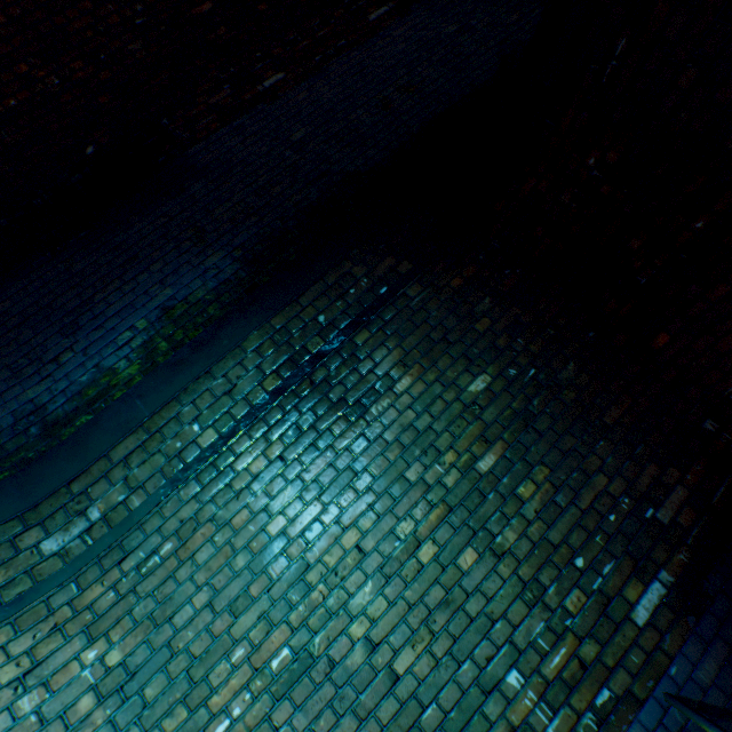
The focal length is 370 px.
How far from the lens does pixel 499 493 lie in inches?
90.4

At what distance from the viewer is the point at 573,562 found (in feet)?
7.06

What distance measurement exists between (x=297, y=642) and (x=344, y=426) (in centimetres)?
125

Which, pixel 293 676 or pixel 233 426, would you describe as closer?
pixel 293 676

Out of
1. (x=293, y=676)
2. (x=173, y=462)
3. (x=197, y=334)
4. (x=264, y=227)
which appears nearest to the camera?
(x=293, y=676)

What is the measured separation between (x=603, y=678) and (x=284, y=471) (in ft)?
6.89

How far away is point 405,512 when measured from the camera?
2281 mm

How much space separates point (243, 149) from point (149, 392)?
2386mm

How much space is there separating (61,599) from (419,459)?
2.25 m

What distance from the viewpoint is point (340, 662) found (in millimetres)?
2031

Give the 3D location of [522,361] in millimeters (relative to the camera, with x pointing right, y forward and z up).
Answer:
(1105, 2590, 28)

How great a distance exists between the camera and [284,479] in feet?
7.82

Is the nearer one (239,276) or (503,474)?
(503,474)

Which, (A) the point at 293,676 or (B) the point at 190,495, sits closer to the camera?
(A) the point at 293,676

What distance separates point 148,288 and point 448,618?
10.3 feet

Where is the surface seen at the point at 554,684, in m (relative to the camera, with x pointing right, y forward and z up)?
(1.01, 1.96, -1.70)

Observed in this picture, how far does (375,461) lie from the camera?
240cm

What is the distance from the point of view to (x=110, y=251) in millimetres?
3068

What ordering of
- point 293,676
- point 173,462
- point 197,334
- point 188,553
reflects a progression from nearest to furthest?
1. point 293,676
2. point 188,553
3. point 173,462
4. point 197,334

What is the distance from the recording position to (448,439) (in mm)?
2424

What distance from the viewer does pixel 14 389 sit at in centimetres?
266

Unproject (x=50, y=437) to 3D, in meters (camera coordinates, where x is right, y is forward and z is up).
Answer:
(-2.18, 2.54, -0.50)

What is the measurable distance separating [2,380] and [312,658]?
9.48ft
